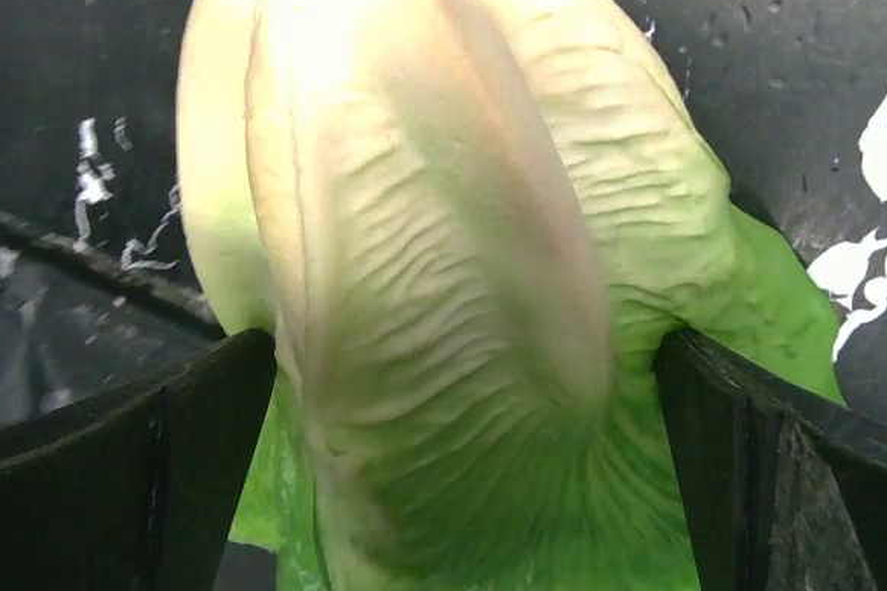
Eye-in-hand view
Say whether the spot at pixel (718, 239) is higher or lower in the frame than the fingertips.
Higher.
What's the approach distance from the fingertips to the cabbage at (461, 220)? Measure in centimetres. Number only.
0.5
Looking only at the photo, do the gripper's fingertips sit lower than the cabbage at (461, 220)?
Yes.
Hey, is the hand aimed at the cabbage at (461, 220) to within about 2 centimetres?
No.
